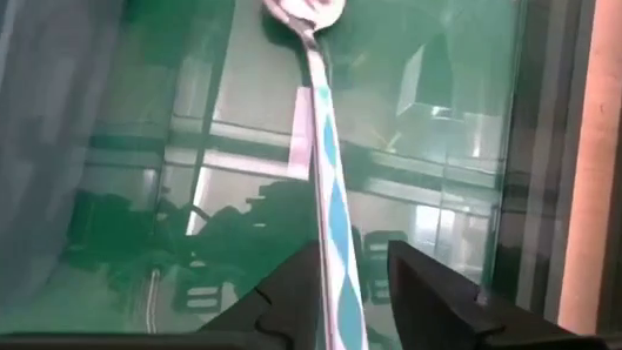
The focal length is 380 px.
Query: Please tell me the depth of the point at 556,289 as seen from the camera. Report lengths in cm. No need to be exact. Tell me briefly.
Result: 15 cm.
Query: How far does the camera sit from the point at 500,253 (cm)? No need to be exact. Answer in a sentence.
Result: That's 16 cm.
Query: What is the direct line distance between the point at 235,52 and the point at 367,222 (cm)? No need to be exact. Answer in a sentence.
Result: My estimate is 9 cm.
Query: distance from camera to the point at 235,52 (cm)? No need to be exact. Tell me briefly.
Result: Maybe 16 cm.
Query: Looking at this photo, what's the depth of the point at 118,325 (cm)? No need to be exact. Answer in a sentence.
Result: I'd say 15 cm.
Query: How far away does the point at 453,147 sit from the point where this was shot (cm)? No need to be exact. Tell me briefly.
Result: Roughly 16 cm.
